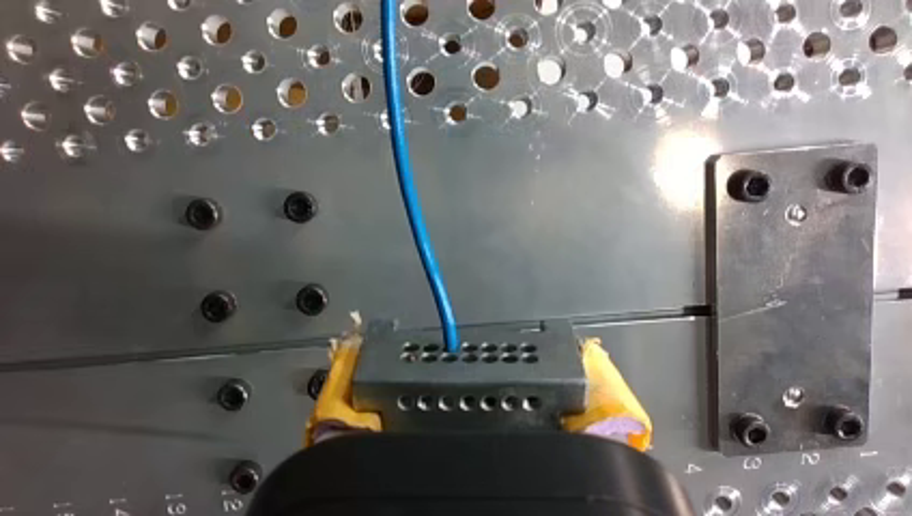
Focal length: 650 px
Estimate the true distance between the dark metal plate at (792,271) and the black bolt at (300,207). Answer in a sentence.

From the dark metal plate at (792,271) to the black bolt at (300,207) it is 15.7 cm.

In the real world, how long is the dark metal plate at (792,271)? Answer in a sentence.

The estimate for the length of the dark metal plate at (792,271) is 9.9 cm.

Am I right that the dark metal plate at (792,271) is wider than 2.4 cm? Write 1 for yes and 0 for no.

1

